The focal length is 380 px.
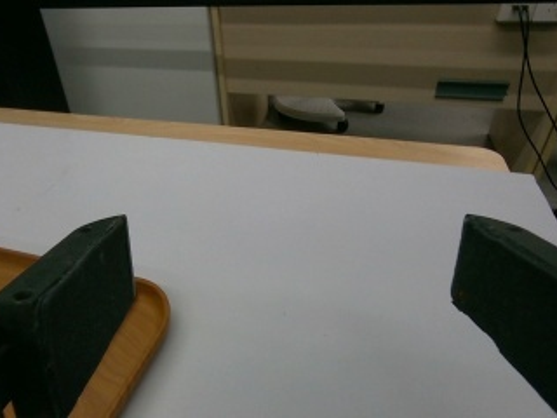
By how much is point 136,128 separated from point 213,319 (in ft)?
1.23

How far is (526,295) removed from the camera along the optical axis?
78 mm

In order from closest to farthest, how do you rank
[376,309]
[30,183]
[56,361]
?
[56,361] < [376,309] < [30,183]

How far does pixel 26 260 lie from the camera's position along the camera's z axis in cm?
25.3

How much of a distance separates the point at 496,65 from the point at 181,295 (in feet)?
4.23

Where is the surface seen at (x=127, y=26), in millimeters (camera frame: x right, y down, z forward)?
(-567, -685, 1387)

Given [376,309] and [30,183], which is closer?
[376,309]

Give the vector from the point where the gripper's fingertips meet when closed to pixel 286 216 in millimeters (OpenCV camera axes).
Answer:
(3, 0, 194)

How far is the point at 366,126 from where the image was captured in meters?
1.94

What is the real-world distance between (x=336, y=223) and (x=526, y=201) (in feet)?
0.53

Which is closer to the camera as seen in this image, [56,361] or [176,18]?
[56,361]

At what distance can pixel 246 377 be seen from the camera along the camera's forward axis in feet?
0.63

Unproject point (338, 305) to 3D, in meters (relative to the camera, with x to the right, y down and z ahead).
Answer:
(0.036, 0.059, 0.231)

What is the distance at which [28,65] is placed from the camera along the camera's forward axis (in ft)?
4.18

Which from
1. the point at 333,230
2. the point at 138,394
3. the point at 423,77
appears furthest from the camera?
the point at 423,77

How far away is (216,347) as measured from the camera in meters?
0.21

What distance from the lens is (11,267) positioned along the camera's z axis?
10.10 inches

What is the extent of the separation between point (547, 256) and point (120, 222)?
92mm

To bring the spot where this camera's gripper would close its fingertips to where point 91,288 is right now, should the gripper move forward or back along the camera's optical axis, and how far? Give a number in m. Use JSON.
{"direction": "back", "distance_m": 0.038}

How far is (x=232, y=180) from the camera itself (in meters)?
0.36

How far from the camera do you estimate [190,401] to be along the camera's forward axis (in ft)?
0.60

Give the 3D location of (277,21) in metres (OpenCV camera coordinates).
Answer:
(-0.004, -0.635, 1.276)

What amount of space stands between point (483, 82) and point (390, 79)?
28.1 centimetres

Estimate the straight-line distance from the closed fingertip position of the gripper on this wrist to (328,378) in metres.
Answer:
0.11

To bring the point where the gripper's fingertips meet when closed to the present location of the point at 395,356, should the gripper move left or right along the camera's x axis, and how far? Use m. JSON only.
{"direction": "right", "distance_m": 0.059}

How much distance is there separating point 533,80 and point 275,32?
81.9cm

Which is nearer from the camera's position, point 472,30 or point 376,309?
point 376,309
